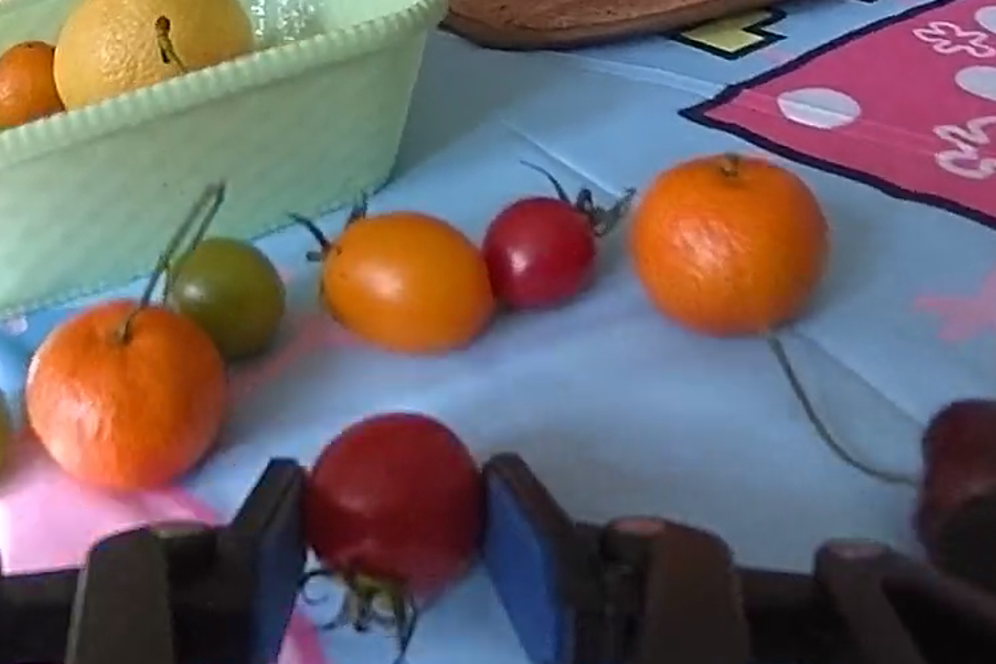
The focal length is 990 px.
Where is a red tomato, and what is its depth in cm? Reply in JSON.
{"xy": [392, 503], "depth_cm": 14.0}
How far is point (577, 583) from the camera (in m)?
0.11
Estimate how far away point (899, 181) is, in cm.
24.9
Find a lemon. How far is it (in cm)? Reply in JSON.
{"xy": [153, 31], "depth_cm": 29.1}
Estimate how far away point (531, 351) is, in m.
0.21
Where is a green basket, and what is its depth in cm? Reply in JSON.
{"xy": [173, 190], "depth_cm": 24.4}
